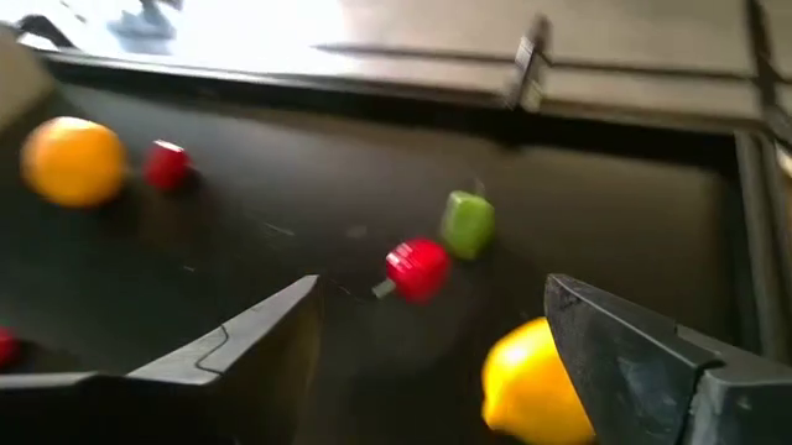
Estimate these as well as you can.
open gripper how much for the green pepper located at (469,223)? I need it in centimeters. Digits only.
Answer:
3.3
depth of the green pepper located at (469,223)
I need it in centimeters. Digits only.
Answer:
23.3
